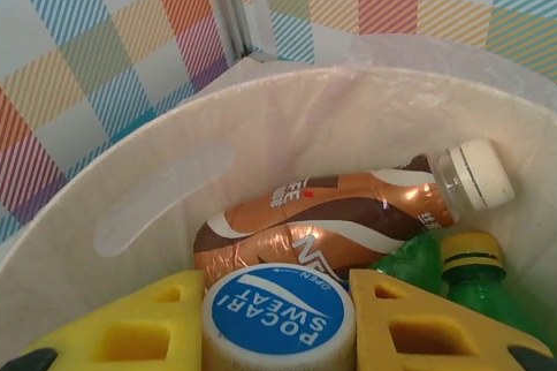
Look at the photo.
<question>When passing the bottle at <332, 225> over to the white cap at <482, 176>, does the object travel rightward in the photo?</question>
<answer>yes</answer>
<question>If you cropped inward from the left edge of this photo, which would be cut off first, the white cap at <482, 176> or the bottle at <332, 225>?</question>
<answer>the bottle</answer>
